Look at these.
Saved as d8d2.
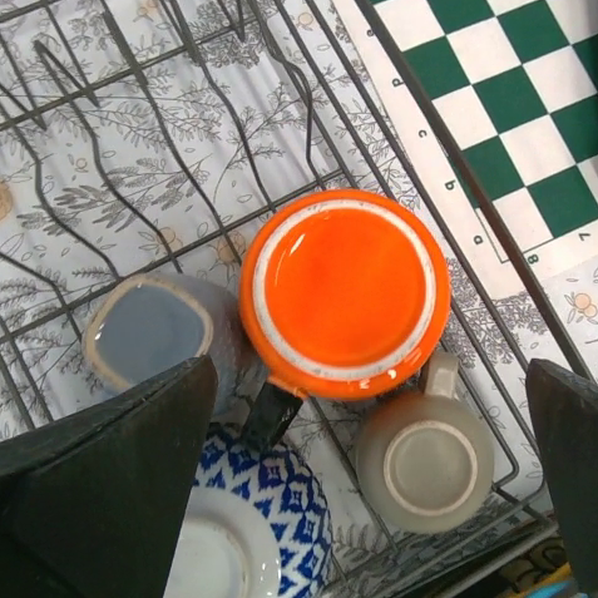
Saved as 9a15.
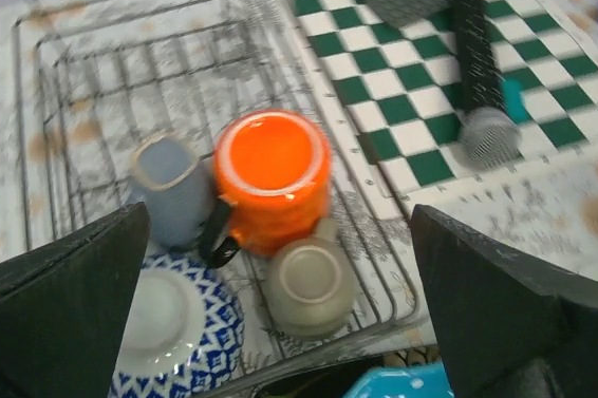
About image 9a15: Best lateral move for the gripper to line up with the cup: left.
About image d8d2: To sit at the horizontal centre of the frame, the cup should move left.
